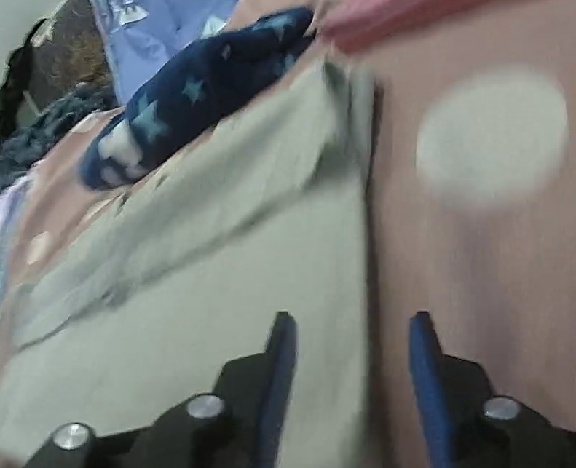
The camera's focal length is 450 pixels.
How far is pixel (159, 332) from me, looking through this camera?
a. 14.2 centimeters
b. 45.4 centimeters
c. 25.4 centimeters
c. 25.4 centimeters
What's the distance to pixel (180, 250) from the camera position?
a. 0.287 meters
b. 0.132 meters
a. 0.287 meters
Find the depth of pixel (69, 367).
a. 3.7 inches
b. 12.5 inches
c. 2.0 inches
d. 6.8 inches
b. 12.5 inches
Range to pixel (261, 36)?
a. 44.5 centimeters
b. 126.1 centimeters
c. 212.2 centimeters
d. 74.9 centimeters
a. 44.5 centimeters
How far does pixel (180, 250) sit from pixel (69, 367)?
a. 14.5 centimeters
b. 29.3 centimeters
a. 14.5 centimeters
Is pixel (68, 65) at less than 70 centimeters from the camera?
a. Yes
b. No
b. No
